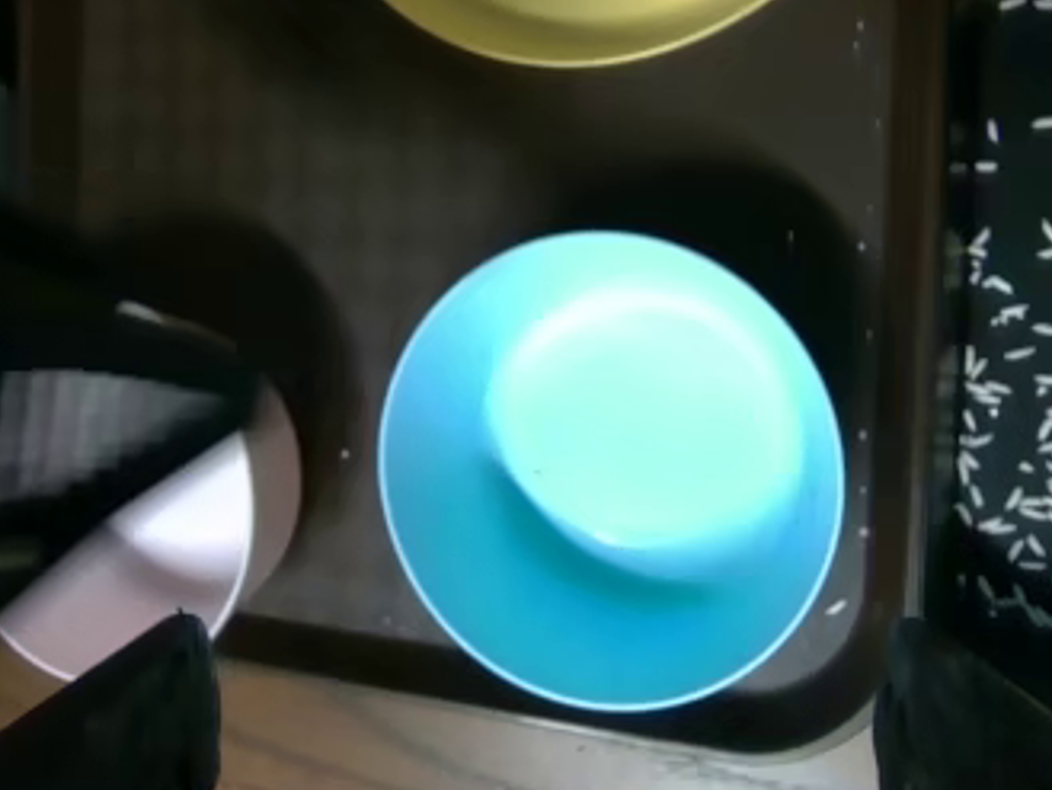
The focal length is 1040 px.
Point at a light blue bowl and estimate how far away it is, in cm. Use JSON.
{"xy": [612, 442], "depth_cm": 30.0}
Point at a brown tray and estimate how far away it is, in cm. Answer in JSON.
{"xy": [298, 158], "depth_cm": 33.7}
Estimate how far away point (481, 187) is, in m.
0.317
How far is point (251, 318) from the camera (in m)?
0.345
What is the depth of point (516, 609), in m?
0.288
